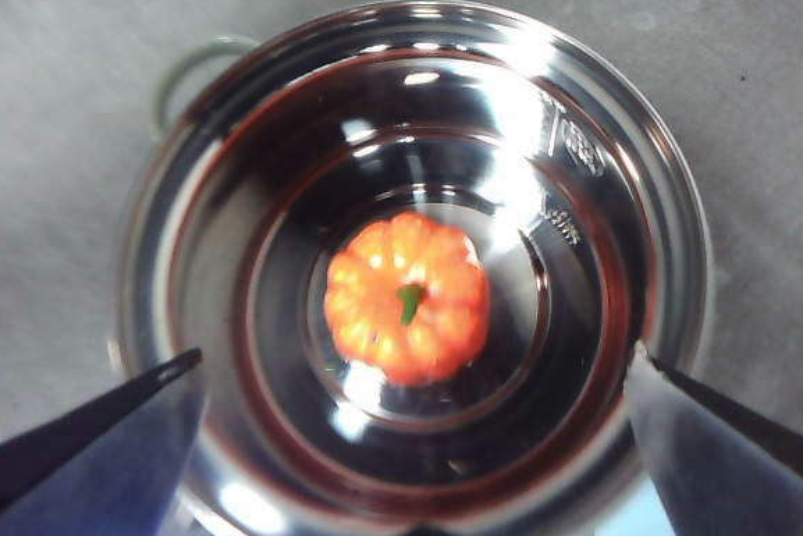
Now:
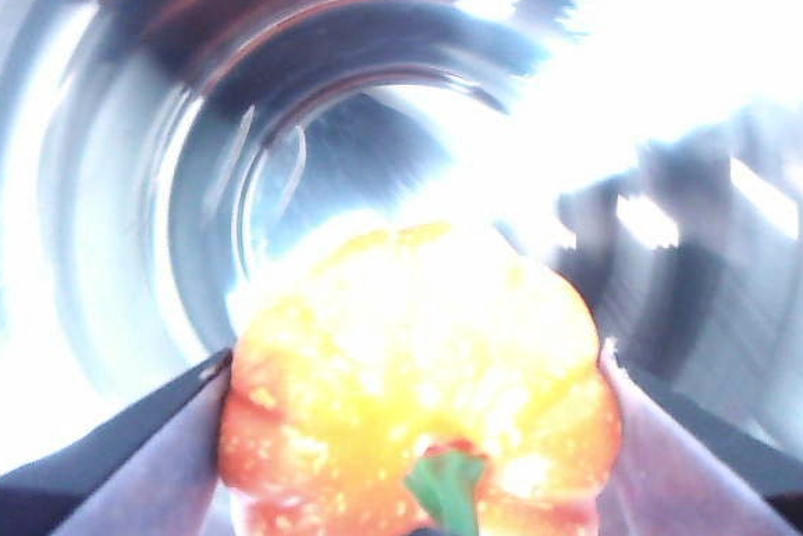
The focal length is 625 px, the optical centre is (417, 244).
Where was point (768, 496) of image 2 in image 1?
on the gripper
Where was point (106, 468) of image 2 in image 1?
on the gripper
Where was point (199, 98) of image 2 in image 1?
[287, 213]
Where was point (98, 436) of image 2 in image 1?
on the gripper
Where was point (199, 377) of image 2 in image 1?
on the gripper
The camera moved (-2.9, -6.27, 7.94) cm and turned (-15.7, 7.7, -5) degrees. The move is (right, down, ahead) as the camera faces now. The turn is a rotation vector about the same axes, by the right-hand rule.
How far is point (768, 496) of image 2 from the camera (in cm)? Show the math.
In image 1: it moves with the camera, so can't triangulate
Depth by eye ~ 7.9 cm
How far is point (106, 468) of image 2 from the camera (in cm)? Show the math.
In image 1: it moves with the camera, so can't triangulate
Depth by eye ~ 8.3 cm
